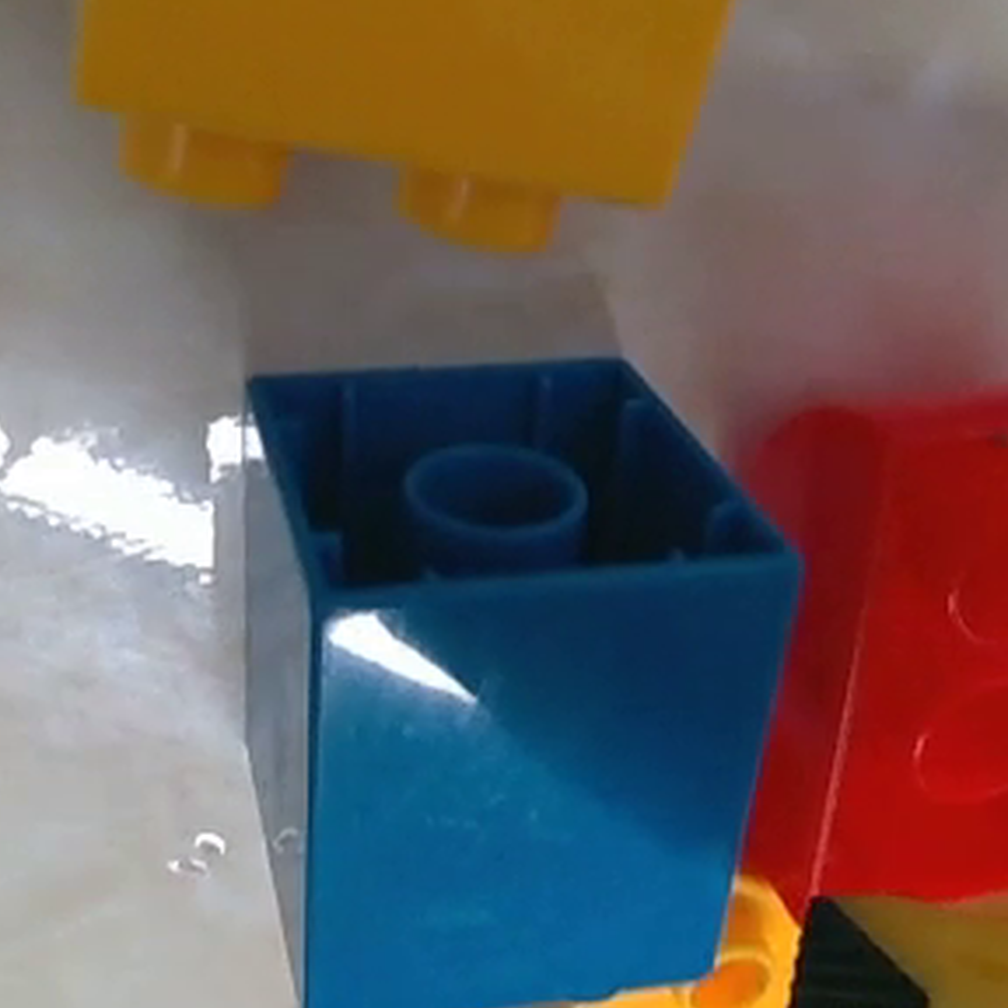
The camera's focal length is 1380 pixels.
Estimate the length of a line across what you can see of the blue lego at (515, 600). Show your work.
Real size ≈ 4.8 cm
Opposite edges: (484, 361), (569, 1002)
Size in pixels = sqrt((569 - 484)^2 + (1002 - 361)^2) = 647 px
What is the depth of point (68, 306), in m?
0.103
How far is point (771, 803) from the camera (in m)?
0.115
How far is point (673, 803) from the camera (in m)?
0.094
